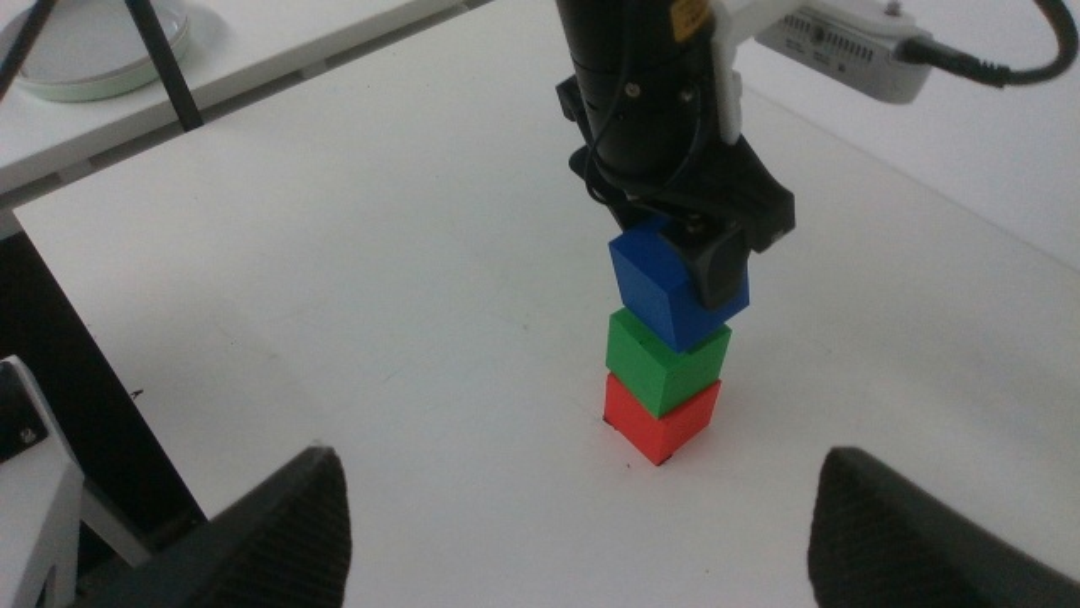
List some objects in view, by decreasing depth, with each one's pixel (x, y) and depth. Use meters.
red cube: [657, 439], 0.461 m
green cube: [662, 379], 0.413 m

